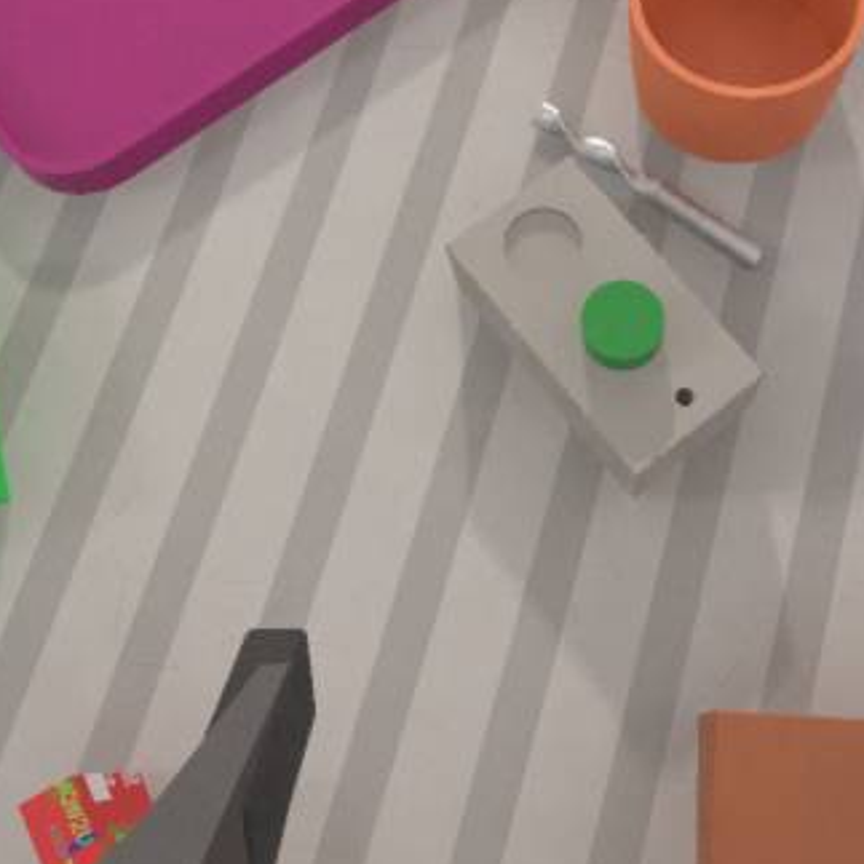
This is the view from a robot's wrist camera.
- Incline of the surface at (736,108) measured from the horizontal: 89°
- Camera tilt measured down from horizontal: 74°
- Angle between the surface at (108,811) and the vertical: 0°
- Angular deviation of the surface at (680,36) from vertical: 90°
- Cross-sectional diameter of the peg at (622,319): 2.5 centimetres
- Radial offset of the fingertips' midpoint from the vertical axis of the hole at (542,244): 14.0 centimetres
